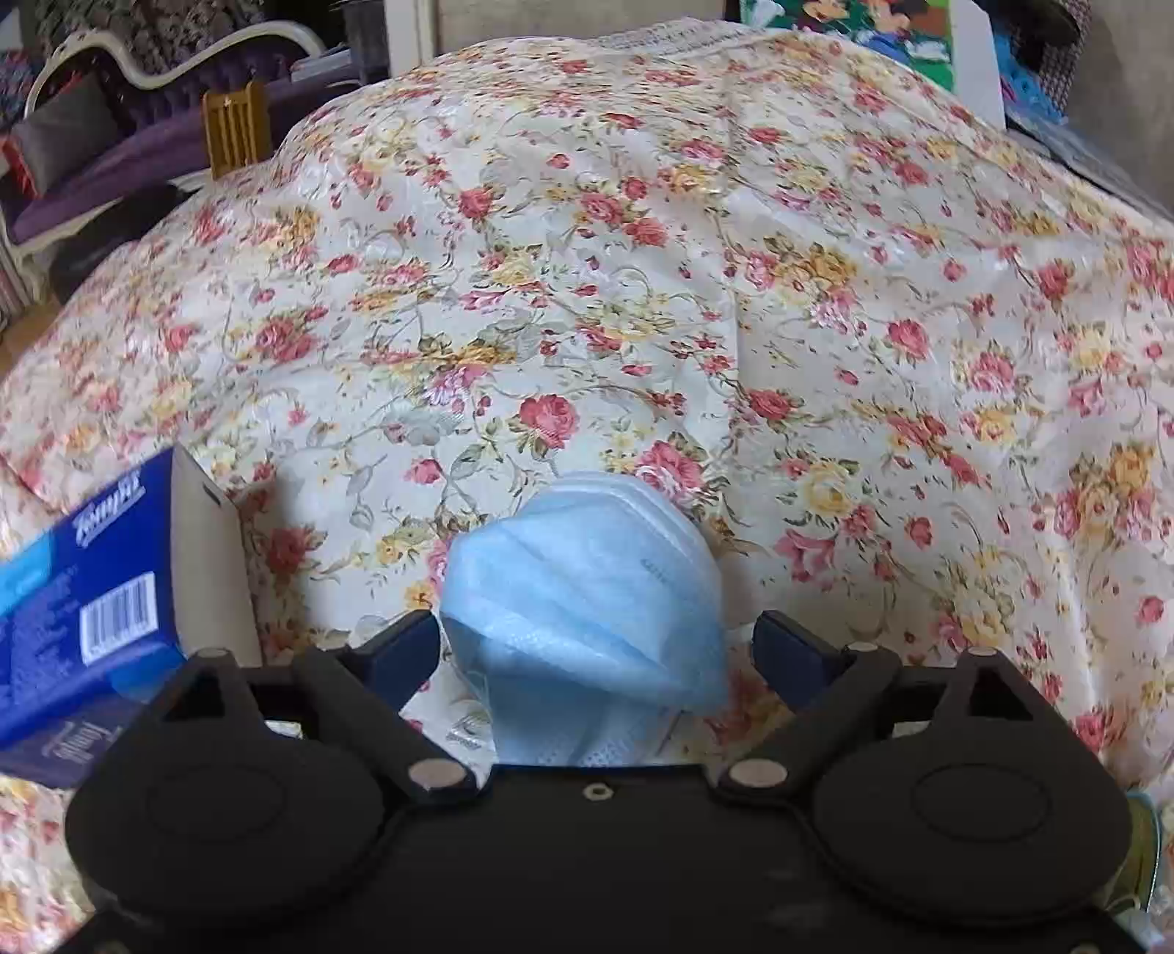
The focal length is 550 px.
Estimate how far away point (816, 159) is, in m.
0.30
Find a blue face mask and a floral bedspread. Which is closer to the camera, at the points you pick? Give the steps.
Blue face mask: pixel (580, 610), depth: about 13.6 cm
Floral bedspread: pixel (764, 279), depth: about 30.1 cm
Compare the depths: 13.6 < 30.1
Closer: blue face mask
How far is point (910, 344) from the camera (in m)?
0.27
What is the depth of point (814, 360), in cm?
27.9
